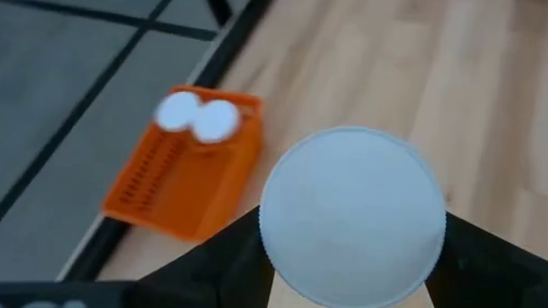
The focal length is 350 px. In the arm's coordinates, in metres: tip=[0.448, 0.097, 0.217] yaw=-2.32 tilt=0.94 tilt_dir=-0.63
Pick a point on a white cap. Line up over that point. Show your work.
White cap: pixel (352, 209)
Spot straight below the gripper: (349, 218)
Offset right in the picture ≈ 0.002 m
Offset up in the picture ≈ -0.009 m, ignoring height (the point only appears above the landing spot because of the viewpoint)
Picture right, in the arm's axes = (cos(yaw), sin(yaw)) = (cos(-2.32), sin(-2.32)) = (-0.681, -0.732)
Picture up, in the arm's axes = (-sin(yaw), cos(yaw)) = (0.732, -0.681)
Move = offset right × picture right + offset up × picture up = 0.002 × (-0.681, -0.732) + (-0.009) × (0.732, -0.681) = (-0.008, 0.005) m
Goal = tip + move = (0.448, 0.097) + (-0.008, 0.005) = (0.440, 0.102) m
Distance to move = √((-0.008)² + 0.005²) = 0.009 m
Lined up to begin with (within 0.02 m)? 0.009 < 0.02, so yes
